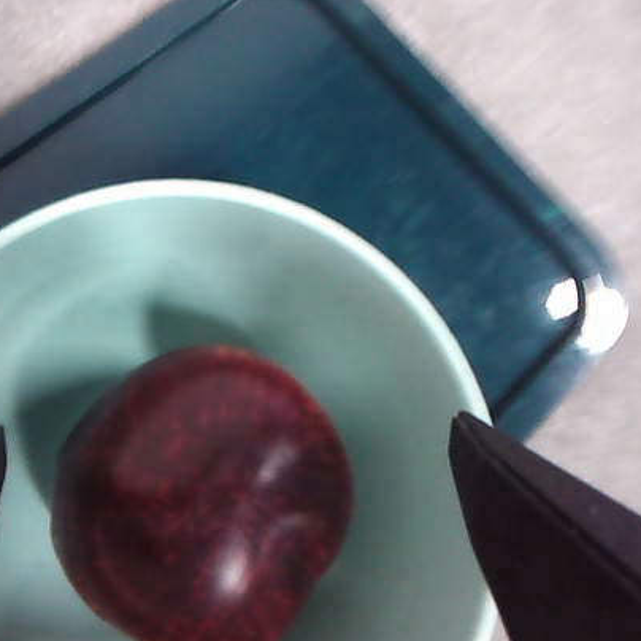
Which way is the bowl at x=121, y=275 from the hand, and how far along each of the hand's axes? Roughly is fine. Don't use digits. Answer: left by twenty-eight millimetres / up by seven millimetres / forward by fifty-seven millimetres
